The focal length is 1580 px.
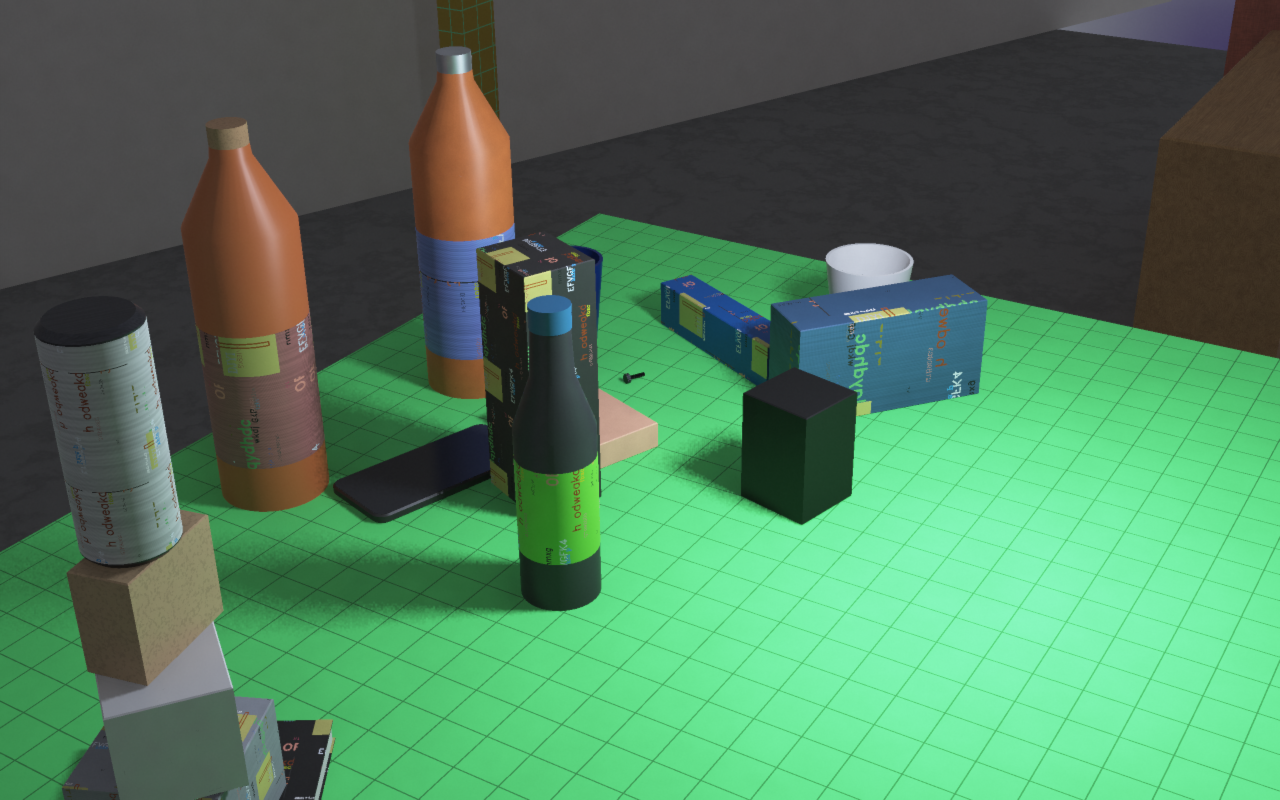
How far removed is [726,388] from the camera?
1.462 metres

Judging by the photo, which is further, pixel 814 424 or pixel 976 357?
pixel 976 357

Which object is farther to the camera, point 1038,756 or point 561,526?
point 561,526

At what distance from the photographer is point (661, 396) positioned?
1450 millimetres

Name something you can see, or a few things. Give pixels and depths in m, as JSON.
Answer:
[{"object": "bottle", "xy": [556, 469], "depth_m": 1.096}]

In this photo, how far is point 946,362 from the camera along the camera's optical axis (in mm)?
1418

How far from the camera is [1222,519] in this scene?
1.250 m

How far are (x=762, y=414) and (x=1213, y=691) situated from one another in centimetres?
38.6

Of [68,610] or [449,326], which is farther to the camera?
[449,326]

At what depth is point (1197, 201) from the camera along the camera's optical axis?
290.2cm

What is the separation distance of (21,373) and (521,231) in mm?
1253

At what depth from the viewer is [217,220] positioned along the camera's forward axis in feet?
3.846

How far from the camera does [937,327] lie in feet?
4.583

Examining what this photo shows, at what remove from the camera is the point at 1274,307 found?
2904 millimetres

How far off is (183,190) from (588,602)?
298.6 cm

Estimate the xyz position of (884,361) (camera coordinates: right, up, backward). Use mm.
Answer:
(216, 34, -1394)

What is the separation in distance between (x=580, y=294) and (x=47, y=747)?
1.603ft

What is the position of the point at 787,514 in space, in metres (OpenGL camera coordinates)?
(0.117, -0.091, -1.257)
